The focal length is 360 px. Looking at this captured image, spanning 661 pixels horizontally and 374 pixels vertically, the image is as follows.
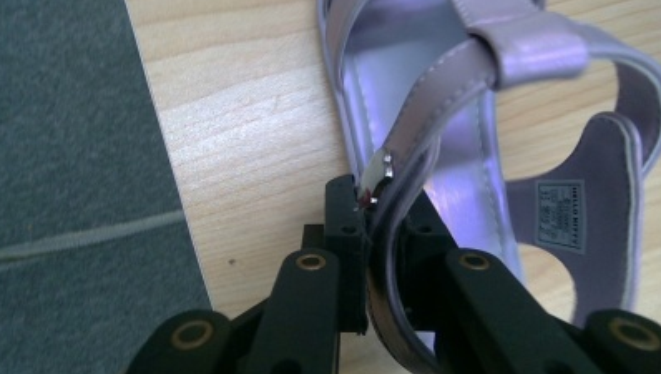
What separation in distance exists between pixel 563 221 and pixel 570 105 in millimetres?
86

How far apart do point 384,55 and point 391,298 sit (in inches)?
3.07

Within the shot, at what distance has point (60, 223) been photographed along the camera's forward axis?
2.512ft

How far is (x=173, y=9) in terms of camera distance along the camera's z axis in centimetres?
13.9

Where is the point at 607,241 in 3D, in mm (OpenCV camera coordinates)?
(62, 12, 80)

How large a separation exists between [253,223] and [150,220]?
73.2cm

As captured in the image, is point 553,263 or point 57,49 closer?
point 553,263

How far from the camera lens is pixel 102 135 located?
2.533ft

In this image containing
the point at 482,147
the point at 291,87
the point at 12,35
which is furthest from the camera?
the point at 12,35

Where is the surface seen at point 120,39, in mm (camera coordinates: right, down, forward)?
(-456, -321, 776)

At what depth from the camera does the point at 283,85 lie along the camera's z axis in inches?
5.60

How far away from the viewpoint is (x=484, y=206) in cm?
12.3

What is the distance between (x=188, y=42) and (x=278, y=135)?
5.0 cm

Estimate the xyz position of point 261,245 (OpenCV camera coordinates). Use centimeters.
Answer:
(-2.7, 2.3, 14.3)

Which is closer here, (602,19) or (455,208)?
(455,208)

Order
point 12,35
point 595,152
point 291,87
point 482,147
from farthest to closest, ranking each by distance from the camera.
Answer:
1. point 12,35
2. point 291,87
3. point 482,147
4. point 595,152

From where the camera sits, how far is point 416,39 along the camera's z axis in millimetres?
118

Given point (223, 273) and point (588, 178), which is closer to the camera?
point (588, 178)

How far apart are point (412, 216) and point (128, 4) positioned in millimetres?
136

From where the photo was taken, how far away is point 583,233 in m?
0.085

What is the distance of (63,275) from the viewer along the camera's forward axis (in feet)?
2.518

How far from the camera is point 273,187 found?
14.2cm

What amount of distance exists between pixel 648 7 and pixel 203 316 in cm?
21.0
